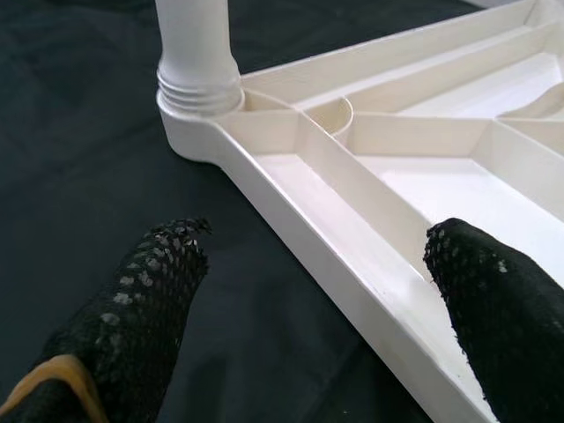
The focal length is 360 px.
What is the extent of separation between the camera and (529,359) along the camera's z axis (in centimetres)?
6.1

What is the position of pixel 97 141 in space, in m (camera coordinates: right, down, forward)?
(-0.116, -0.040, 0.219)

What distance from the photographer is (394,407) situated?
0.459 ft

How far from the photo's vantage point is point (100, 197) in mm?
192

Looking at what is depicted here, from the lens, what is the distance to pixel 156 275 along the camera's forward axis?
2.82 inches

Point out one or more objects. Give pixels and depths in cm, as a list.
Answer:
- upturned white table [423,176]: 22.0 cm

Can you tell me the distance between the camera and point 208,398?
136 mm

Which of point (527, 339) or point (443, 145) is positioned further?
point (443, 145)

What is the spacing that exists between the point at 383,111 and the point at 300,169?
91mm

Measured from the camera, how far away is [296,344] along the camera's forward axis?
0.154 m

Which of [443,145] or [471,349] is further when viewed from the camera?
[443,145]

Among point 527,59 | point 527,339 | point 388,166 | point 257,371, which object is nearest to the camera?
point 527,339

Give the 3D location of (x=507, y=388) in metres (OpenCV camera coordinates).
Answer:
(0.041, 0.034, 0.066)

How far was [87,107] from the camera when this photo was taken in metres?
0.238

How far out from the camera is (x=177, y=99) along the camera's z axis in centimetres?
19.1

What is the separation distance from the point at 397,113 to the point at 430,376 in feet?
0.656

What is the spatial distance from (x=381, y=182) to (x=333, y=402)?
10.0 centimetres

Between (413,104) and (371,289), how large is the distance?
194 mm
